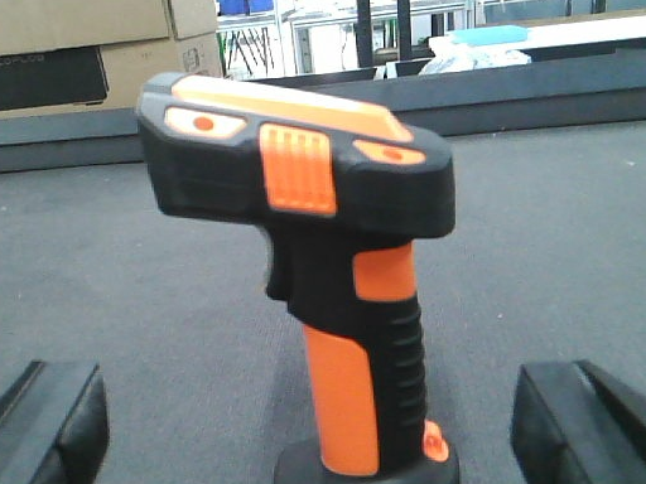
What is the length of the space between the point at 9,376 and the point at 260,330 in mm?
165

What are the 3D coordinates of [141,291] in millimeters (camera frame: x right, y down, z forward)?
(-146, 40, 501)

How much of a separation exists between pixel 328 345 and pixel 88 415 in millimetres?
141

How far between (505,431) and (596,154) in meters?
0.471

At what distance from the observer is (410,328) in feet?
0.757

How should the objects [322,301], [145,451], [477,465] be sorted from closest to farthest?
[322,301] < [477,465] < [145,451]

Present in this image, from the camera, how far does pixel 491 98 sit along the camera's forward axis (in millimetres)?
804

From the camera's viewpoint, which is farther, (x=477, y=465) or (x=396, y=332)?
(x=477, y=465)

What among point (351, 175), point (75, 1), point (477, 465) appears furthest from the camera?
point (75, 1)

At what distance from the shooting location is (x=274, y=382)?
36.7 centimetres

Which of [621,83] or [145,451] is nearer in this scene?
[145,451]

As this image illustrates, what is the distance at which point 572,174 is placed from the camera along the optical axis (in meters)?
0.640

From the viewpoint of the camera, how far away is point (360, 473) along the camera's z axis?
0.252 m

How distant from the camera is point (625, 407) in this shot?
9.1 cm

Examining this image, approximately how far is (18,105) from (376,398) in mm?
854

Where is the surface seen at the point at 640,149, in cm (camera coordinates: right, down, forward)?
(34.1, -10.0, 68.8)

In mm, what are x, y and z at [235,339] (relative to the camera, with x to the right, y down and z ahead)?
(-59, 66, 417)

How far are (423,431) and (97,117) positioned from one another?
0.759m

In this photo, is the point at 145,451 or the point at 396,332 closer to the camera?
the point at 396,332

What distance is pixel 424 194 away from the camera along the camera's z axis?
0.642ft

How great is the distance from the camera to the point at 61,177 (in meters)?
0.869

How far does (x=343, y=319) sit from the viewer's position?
0.226 m

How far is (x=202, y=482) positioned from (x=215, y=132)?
7.28 inches
